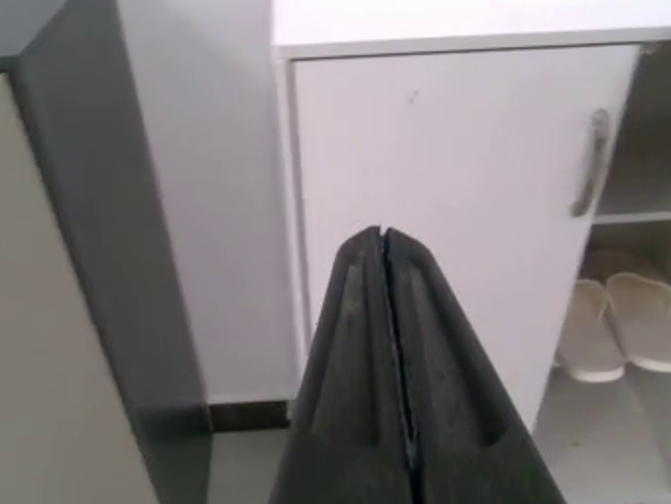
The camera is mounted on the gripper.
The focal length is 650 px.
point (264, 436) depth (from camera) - 1057 mm
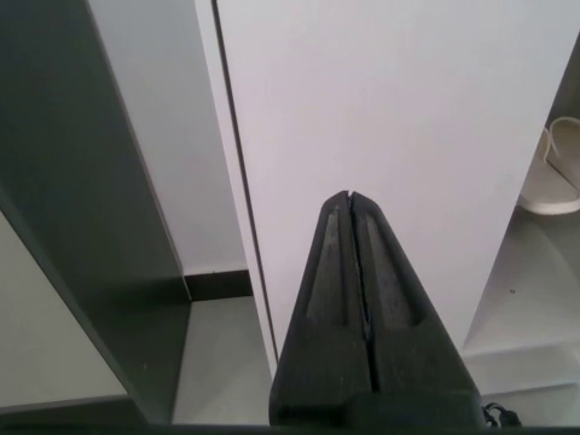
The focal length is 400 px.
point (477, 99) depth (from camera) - 280 mm
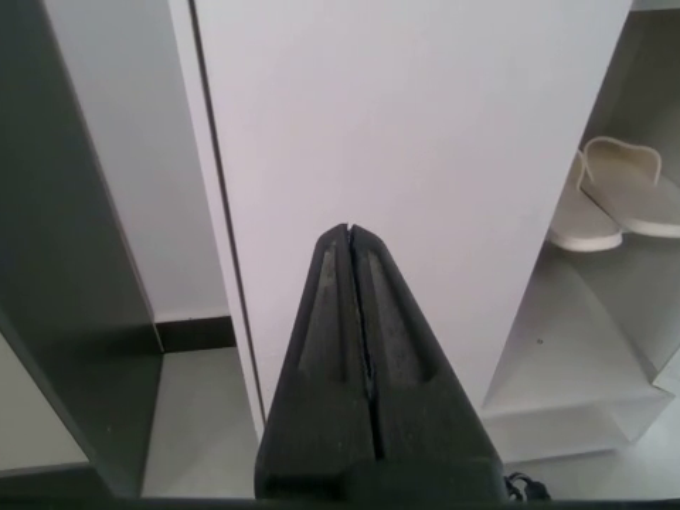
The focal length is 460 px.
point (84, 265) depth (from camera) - 479 mm
